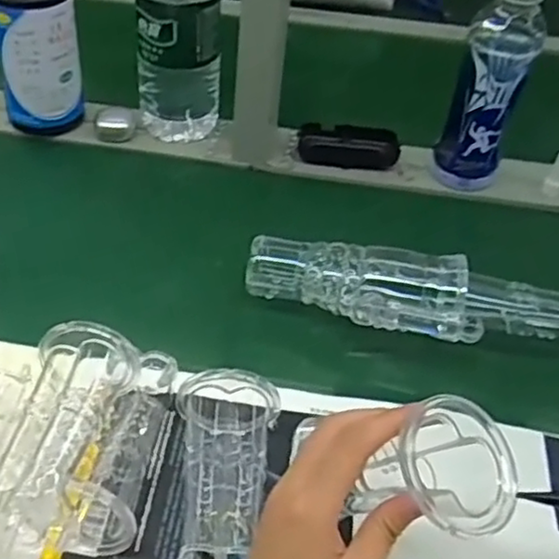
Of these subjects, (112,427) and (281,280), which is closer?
(112,427)

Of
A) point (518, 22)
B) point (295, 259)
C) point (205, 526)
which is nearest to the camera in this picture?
point (205, 526)

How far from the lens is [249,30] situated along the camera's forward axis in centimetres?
68.6

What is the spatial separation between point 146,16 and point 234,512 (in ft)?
1.660

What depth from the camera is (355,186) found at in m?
0.775

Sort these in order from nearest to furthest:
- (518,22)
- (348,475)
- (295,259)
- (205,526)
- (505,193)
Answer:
(348,475) → (205,526) → (295,259) → (518,22) → (505,193)

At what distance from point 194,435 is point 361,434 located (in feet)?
0.496

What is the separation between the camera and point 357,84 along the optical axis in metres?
1.111

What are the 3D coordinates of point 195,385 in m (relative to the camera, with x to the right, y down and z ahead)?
(-0.060, 0.075, 0.496)

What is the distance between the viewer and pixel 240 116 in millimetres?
745

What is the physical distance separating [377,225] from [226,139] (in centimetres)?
19.6

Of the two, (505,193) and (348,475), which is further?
(505,193)

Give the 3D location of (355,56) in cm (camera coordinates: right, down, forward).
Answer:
(11.4, -34.2, 109.5)

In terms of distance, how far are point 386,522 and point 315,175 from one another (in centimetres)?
48.8

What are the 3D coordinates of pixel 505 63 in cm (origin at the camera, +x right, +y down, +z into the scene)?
(22.6, -21.7, 73.2)

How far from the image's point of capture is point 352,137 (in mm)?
821

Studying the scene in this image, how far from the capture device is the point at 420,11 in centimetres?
115.5

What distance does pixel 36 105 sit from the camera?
2.463 ft

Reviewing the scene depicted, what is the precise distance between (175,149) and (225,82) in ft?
0.308

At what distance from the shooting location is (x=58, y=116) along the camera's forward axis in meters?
0.771

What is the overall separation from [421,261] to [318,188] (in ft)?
0.734

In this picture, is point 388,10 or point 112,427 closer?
point 112,427

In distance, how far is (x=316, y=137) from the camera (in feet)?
2.647
